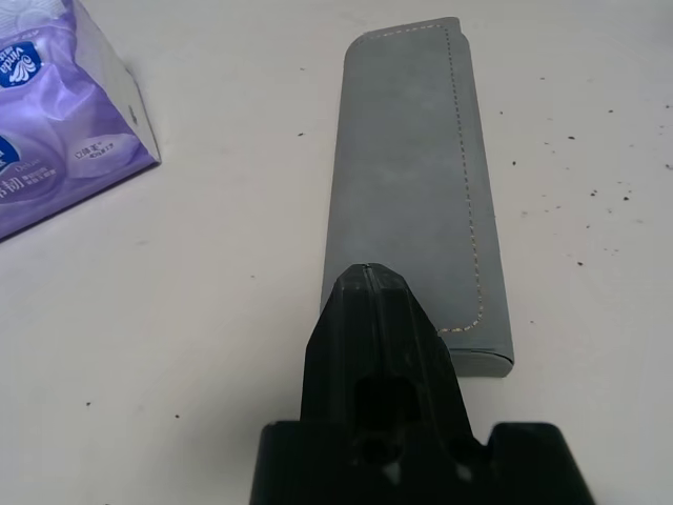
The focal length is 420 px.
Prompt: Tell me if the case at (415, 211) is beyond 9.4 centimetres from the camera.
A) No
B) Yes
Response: B)

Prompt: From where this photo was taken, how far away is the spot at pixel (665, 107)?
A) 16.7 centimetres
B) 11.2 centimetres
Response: A)

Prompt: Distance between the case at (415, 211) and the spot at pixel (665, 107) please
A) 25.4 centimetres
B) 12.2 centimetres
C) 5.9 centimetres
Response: B)

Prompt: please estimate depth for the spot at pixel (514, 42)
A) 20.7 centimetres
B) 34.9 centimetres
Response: A)

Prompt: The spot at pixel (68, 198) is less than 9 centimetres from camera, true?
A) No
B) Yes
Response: A)

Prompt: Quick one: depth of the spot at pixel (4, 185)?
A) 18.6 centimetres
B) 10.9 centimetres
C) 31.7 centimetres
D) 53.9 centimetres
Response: A)

